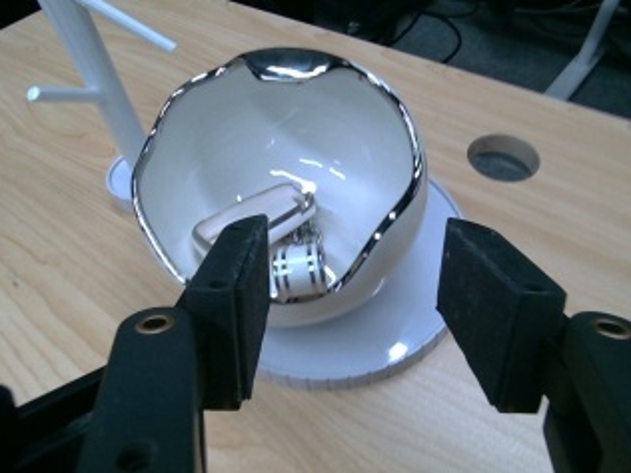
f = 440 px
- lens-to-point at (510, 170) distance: 12.5 in
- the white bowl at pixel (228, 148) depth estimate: 9.8 in
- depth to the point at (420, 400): 8.5 in
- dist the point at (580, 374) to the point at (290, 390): 7.1 in
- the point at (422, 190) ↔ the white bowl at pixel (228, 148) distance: 4.7 in
